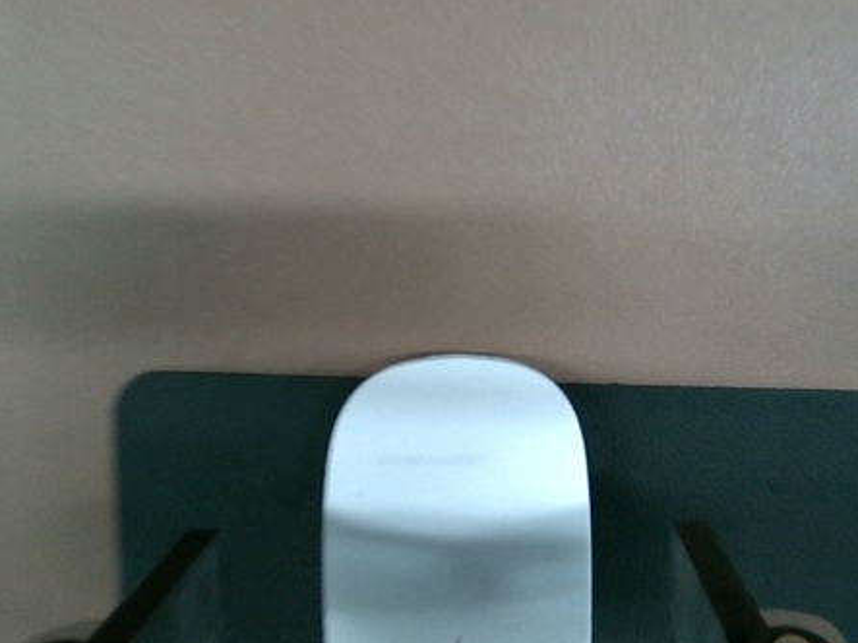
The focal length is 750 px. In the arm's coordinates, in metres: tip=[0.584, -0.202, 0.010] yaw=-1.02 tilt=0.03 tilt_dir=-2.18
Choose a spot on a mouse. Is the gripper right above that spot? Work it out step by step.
Mouse: pixel (456, 529)
Where the gripper would land: (452, 540)
Error right in the image ≈ 0.001 m
Error up in the image ≈ 0.003 m
Image right, in the arm's axes = (cos(yaw), sin(yaw)) = (cos(-1.02), sin(-1.02)) = (0.523, -0.852)
Image up, in the arm's axes = (-sin(yaw), cos(yaw)) = (0.852, 0.523)
Move = error right × image right + error up × image up = 0.001 × (0.523, -0.852) + 0.003 × (0.852, 0.523) = (0.003, 0.001) m
Target = tip + move = (0.584, -0.202) + (0.003, 0.001) = (0.587, -0.201) m
Length of the move = √(0.003² + 0.001²) = 0.003 m
Lined up (within 0.02 m)? 0.003 < 0.02, so yes
